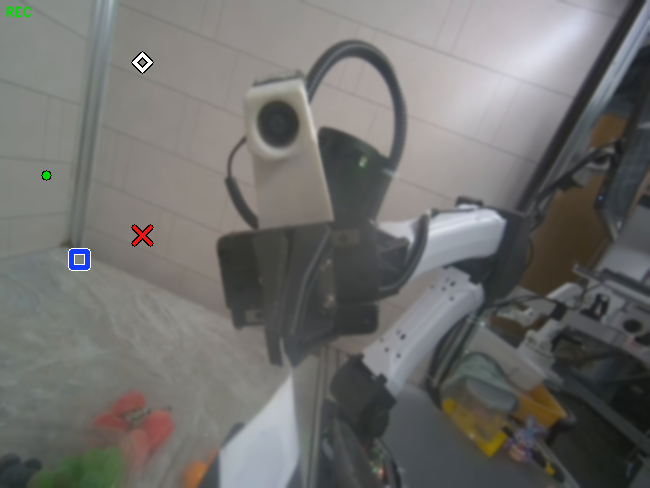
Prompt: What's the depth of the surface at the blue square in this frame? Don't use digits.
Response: twenty-five inches

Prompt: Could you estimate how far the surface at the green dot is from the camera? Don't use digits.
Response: twenty-four inches

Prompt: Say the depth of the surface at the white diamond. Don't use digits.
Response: twenty-five inches

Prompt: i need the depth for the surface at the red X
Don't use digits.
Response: twenty-eight inches

